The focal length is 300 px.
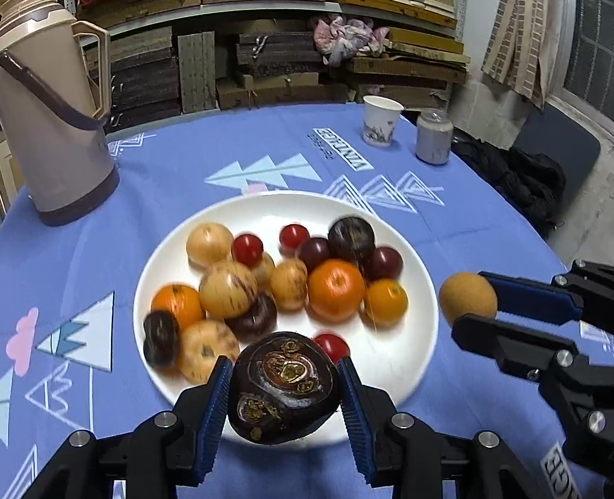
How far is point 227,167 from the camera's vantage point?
0.43 m

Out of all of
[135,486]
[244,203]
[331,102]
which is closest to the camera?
[135,486]

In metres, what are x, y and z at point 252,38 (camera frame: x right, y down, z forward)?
(-0.214, -0.947, 1.066)

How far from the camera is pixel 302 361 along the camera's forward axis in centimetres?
10.4

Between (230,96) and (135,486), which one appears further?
(230,96)

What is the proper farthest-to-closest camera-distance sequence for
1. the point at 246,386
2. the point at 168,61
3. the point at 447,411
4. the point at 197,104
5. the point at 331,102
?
the point at 331,102, the point at 197,104, the point at 168,61, the point at 447,411, the point at 246,386

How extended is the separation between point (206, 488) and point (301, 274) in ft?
0.59

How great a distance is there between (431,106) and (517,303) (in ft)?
5.47

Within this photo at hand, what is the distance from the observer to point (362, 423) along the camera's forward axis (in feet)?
0.25

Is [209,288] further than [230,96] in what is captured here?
No

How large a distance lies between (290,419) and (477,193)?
48.2cm

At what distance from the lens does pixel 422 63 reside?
1228 millimetres

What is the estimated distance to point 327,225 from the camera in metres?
0.32

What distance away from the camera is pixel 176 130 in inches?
21.13

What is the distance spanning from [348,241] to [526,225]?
1.189 feet

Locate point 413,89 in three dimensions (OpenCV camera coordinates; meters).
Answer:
(0.564, -0.852, 1.336)

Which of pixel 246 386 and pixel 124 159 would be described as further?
pixel 124 159

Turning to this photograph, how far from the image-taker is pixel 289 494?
15.1 centimetres

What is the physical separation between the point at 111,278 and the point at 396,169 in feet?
1.43

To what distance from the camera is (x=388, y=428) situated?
71mm

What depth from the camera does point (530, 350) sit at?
8.1 cm

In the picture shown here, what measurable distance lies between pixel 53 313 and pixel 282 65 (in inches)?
52.40

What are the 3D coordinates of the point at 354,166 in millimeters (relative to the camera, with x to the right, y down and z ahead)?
(76, -132, 456)
